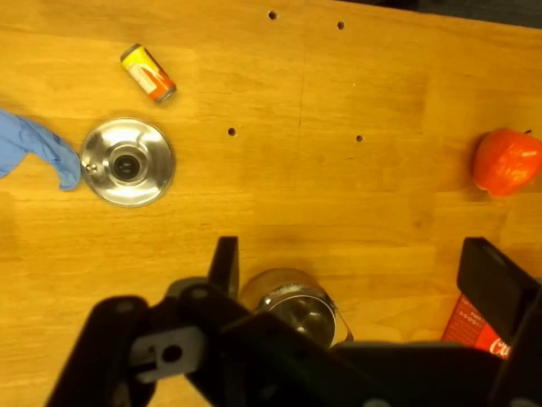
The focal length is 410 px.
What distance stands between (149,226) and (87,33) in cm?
20.8

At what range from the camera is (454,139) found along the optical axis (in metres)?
0.549

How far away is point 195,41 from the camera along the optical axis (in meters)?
0.437

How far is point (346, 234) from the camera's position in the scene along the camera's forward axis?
541mm

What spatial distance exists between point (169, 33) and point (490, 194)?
1.557ft

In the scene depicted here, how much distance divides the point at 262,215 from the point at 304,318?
5.16 inches

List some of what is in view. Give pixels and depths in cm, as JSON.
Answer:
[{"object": "pot", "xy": [285, 285], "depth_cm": 47.4}, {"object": "small yellow-orange battery-like cylinder", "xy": [148, 73], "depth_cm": 40.6}]

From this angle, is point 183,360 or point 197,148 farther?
point 197,148

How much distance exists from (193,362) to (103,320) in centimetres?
2.9

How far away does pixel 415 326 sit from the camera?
0.608 meters

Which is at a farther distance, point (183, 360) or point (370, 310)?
point (370, 310)

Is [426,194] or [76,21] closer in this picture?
[76,21]

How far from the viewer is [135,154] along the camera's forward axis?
0.431 m

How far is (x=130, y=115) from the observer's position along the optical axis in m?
0.438

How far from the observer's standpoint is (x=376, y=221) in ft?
1.798

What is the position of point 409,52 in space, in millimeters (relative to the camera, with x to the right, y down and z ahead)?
(168, -183, 503)

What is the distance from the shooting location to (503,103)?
55.6 centimetres

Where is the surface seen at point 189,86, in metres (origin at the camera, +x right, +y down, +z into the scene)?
(-0.087, -0.126, 0.446)
